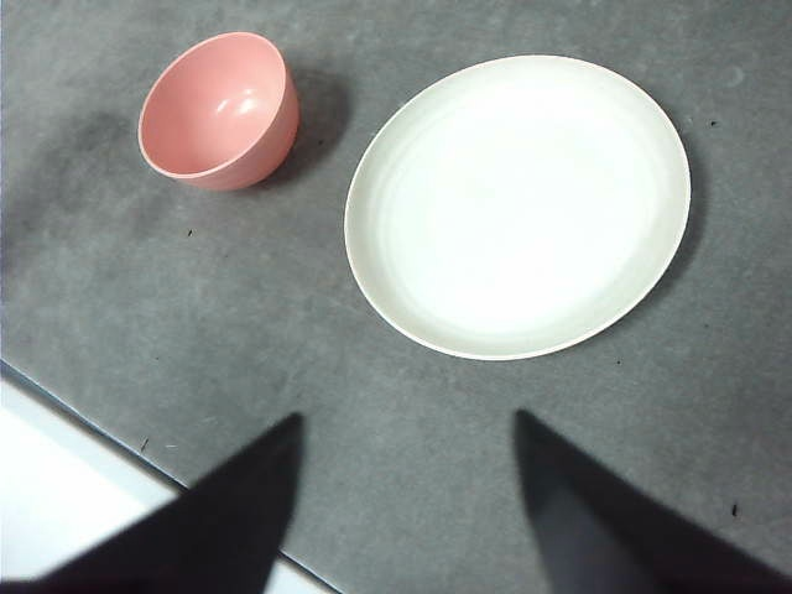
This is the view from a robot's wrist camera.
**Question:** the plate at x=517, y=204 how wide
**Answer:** About 0.202 metres, judging by the image.

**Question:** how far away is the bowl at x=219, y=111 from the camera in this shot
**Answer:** Close to 0.447 metres.

